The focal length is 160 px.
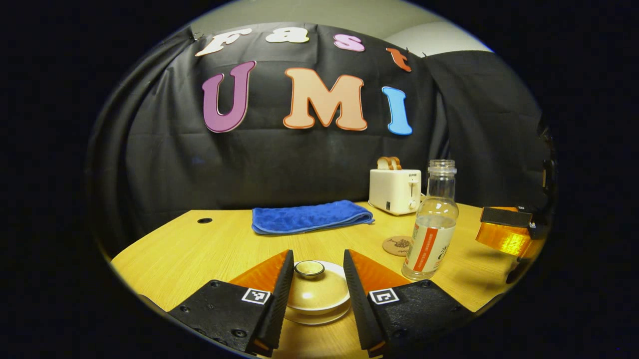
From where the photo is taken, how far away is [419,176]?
0.445m

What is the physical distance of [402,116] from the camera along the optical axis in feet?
2.057

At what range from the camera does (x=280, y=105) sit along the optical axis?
53.6 centimetres

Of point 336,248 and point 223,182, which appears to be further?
point 223,182

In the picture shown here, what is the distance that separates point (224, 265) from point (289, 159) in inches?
18.34

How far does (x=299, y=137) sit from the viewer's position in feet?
1.905

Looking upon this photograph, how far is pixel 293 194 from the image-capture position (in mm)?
622

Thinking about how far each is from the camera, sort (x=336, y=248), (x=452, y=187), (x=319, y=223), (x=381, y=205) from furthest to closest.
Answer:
1. (x=381, y=205)
2. (x=319, y=223)
3. (x=336, y=248)
4. (x=452, y=187)

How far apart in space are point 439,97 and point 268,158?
38.03 inches

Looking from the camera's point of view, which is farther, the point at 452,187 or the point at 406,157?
the point at 406,157

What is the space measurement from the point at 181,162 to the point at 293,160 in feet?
1.595

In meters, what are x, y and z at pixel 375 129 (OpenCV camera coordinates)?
(0.247, -0.262, 0.631)

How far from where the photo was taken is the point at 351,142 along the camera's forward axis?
62.6 cm

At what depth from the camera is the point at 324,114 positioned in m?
0.576

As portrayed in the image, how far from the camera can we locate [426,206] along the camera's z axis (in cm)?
16.1

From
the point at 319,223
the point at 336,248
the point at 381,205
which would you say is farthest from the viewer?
the point at 381,205

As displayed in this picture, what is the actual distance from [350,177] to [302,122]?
1.037 ft

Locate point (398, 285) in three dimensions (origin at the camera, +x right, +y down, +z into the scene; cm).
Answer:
(4.7, 6.9, 6.6)

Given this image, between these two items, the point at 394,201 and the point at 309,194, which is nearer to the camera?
the point at 394,201

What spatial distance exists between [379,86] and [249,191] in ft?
2.608

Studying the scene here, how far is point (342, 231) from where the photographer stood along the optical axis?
1.300ft

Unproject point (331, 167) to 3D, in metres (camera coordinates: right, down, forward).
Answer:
(0.051, -0.070, 0.630)

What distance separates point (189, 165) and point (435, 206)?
75.7 centimetres
